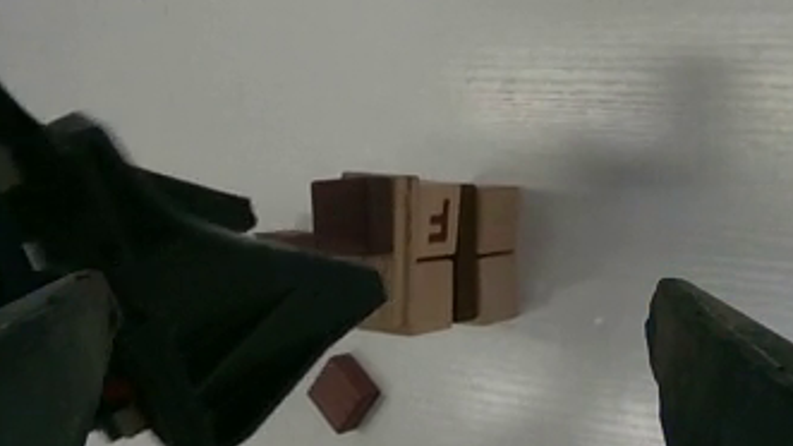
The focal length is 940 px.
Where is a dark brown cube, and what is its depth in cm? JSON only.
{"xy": [346, 389], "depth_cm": 48.5}
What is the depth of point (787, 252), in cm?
35.8
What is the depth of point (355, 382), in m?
0.48
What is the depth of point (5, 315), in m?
0.12
